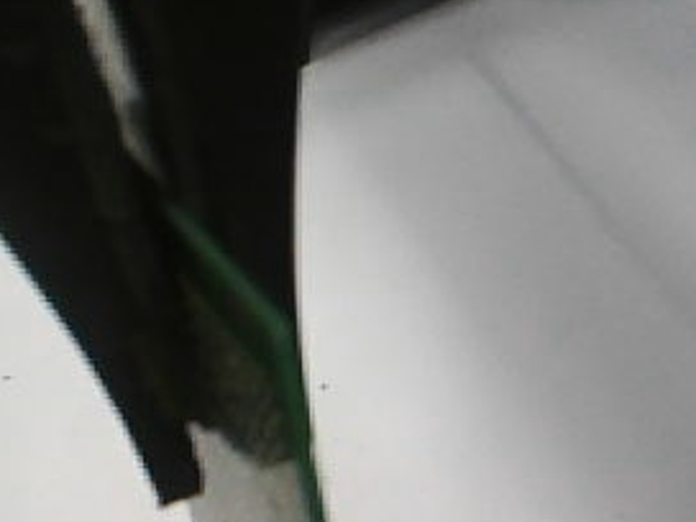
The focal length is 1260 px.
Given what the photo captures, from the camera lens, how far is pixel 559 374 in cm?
37.2

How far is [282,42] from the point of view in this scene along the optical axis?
4.10 inches

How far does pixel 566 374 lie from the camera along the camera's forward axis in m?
0.372

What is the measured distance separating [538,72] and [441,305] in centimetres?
9.8

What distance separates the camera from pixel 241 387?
0.102 meters

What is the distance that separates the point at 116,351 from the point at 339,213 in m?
0.296

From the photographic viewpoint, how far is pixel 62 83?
9.9 cm

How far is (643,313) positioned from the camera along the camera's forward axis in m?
0.382

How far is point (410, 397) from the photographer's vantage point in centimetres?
36.9

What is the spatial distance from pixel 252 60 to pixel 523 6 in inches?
14.33

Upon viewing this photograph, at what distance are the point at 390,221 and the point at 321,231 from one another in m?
0.022

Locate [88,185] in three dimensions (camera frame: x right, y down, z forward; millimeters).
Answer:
(-21, -6, 104)

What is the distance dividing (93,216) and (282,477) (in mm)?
27

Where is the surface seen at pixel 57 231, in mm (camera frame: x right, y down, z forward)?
(-24, -2, 105)

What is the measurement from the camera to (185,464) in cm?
12.1

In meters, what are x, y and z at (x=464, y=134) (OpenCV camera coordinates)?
(0.038, -0.042, 0.423)

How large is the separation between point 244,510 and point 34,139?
45mm

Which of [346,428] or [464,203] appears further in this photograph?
[464,203]

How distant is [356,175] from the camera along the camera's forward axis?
41.5 centimetres
